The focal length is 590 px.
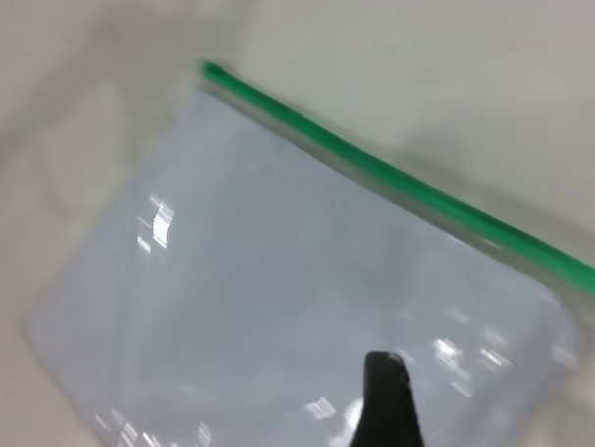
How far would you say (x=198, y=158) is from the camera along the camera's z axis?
39.8 centimetres

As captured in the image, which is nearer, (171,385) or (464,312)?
(464,312)

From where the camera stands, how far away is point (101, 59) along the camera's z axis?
0.50 metres

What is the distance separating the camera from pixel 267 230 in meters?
0.35

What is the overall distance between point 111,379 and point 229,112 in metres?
0.19

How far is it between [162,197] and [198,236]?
4.9 cm

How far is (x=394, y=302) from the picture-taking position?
292 mm

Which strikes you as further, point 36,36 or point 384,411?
point 36,36

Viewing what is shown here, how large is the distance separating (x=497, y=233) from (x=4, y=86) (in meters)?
0.49

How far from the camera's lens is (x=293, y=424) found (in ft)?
0.98

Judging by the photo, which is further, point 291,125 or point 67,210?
point 67,210

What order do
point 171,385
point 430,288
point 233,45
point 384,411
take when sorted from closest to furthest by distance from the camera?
1. point 384,411
2. point 430,288
3. point 171,385
4. point 233,45

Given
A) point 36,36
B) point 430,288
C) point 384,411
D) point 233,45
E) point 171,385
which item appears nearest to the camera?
point 384,411

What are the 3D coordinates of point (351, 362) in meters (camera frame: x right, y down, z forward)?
(0.027, 0.069, 0.294)

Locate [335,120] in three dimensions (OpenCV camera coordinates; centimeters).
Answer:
(2.2, -6.0, 34.8)

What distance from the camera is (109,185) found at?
0.44 m

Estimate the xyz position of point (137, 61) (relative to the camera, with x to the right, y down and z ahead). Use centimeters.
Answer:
(-12.6, -12.8, 47.1)

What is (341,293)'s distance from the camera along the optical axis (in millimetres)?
308

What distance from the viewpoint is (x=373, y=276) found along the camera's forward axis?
0.989ft

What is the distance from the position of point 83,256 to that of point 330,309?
0.21 m

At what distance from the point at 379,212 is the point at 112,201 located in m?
0.21

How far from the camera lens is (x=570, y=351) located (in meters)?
0.25

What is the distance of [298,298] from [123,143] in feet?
0.68
